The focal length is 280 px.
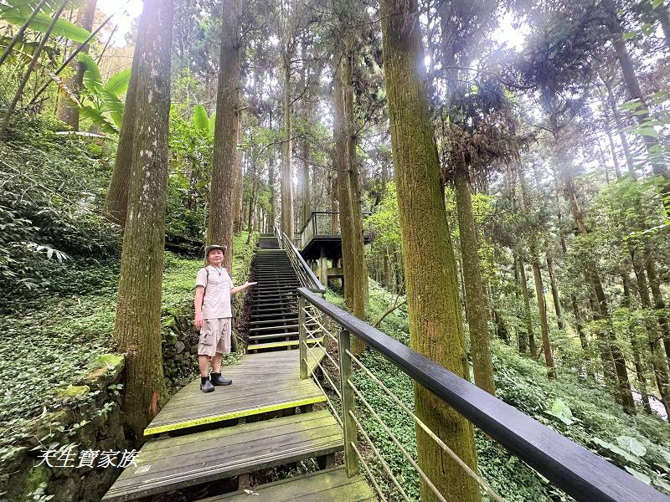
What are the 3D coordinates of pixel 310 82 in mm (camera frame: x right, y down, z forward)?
(-652, -4453, 7367)

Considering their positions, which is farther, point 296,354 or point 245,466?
point 296,354

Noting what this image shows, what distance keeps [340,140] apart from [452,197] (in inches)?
143

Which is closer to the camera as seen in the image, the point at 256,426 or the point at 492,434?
the point at 492,434

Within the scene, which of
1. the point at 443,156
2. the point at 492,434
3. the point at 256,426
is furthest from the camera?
the point at 443,156

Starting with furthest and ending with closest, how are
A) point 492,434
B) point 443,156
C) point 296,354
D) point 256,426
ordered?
point 296,354 > point 443,156 > point 256,426 > point 492,434

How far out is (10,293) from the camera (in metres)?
3.65

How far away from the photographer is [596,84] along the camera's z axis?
11.1 ft

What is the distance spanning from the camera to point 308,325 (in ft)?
22.1

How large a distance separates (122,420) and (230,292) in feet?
5.02

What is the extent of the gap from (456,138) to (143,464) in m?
4.41

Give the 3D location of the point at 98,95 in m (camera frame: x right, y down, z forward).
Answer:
(-5.97, -3.92, 7.04)

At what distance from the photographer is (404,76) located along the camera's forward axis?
246 cm

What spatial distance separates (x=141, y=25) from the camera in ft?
11.3

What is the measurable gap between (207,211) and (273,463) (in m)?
8.50

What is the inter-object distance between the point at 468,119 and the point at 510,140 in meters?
0.62

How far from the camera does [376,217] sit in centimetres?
862

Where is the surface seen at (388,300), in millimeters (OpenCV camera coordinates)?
(2212, 2072, 11609)

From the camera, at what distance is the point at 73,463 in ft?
6.22

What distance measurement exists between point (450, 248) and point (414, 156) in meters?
0.83

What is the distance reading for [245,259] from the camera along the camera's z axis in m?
9.69

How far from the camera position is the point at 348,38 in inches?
157
